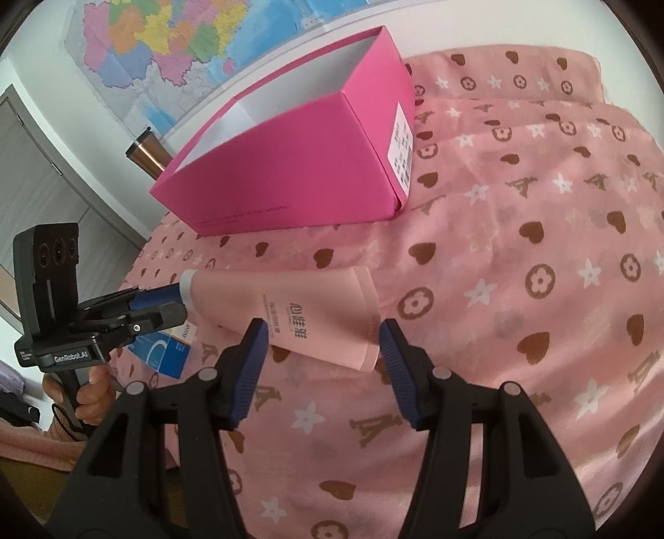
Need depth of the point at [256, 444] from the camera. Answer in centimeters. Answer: 12.8 centimeters
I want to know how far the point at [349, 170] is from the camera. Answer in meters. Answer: 0.156 meters
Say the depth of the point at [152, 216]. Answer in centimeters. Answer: 114.1 centimeters
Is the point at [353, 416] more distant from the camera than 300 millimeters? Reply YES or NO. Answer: NO
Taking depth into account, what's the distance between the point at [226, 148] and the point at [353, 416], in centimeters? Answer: 19.4 centimeters
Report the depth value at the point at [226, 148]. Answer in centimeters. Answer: 16.7 centimeters
